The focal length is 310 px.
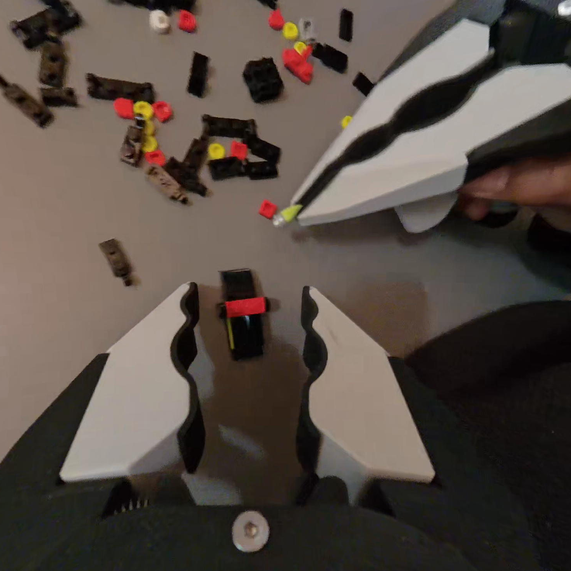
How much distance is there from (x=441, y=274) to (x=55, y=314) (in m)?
0.23

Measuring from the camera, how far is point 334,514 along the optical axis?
0.161ft

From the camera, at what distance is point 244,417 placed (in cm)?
15.8

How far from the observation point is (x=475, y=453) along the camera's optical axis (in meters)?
0.07

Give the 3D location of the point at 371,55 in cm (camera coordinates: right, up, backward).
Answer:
(5.1, 14.1, -22.2)

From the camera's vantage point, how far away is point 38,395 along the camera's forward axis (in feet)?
0.39

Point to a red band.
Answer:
(243,313)

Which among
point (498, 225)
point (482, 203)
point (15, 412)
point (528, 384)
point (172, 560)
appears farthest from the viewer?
point (498, 225)

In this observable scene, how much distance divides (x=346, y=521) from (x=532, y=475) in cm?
13.5

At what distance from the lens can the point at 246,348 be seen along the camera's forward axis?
0.15 meters

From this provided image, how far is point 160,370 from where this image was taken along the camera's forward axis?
8.1cm

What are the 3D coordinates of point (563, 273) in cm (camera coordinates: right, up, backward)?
(22.7, 0.5, -28.7)

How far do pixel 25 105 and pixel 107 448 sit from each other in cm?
15.0

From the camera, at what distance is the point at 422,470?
6.2cm

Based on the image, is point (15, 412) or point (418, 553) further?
point (15, 412)

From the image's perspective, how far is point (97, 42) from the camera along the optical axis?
5.91 inches

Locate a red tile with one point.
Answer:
[267,208]

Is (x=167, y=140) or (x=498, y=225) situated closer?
(x=167, y=140)

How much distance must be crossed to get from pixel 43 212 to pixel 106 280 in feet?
0.13
